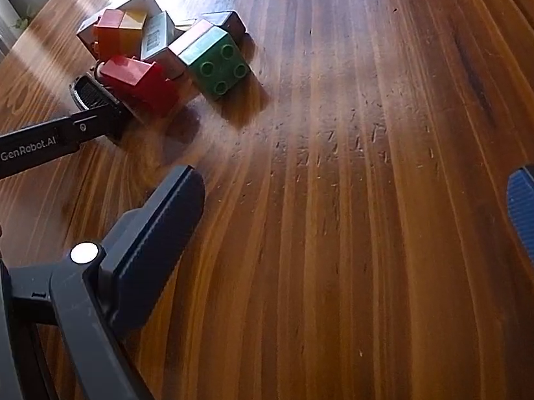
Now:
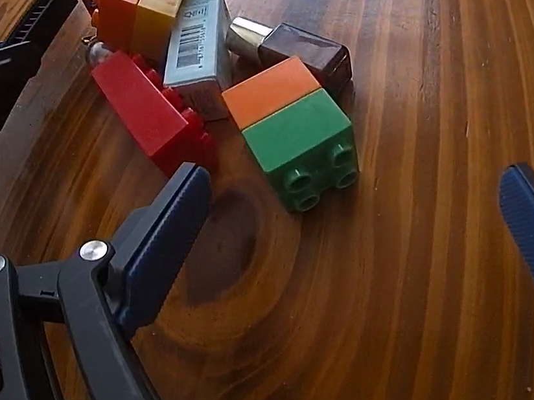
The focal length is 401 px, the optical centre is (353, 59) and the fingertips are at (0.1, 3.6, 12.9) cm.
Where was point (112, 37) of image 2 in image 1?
[108, 55]
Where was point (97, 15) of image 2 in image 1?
[97, 46]
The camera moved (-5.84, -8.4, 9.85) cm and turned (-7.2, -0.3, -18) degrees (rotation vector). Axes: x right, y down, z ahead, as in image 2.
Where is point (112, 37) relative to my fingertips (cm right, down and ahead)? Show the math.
Same point in image 1: (108, 55)
Lens distortion: too large to triangulate
Estimated depth ≈ 16.9 cm
Right of the camera ≈ -11.7 cm
Down from the camera ≈ -1.0 cm
Offset = (right, down, depth) - fingertips = (-11.7, -1.0, 16.9) - (0.1, 3.6, 12.9) = (-11.8, -4.6, 4.0) cm
Between the fingers? no
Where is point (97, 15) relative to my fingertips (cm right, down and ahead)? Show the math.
Same point in image 1: (97, 46)
Lens distortion: too large to triangulate
Estimated depth ≈ 16.6 cm
Right of the camera ≈ -12.5 cm
Down from the camera ≈ -2.1 cm
Offset = (right, down, depth) - fingertips = (-12.5, -2.1, 16.6) - (0.1, 3.6, 12.9) = (-12.6, -5.7, 3.7) cm
Between the fingers? no
